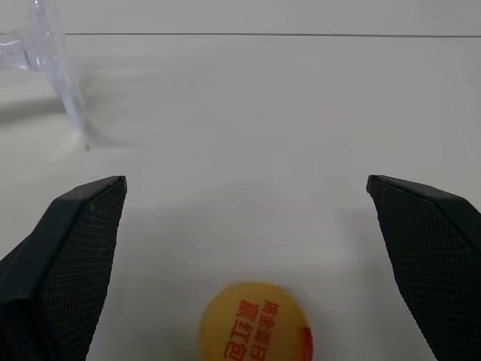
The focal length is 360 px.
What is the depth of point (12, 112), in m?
0.155
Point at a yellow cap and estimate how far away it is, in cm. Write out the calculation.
Pixel: (254, 326)
Edges: (201, 328), (309, 328)
Size in the image = 309 - 201 = 108 px
Real size ≈ 2.8 cm
Depth = focal length * real size / size in the image = 360 * 2.8 / 108 = 9.3 cm
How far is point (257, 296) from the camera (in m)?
0.096
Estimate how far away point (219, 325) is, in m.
0.091
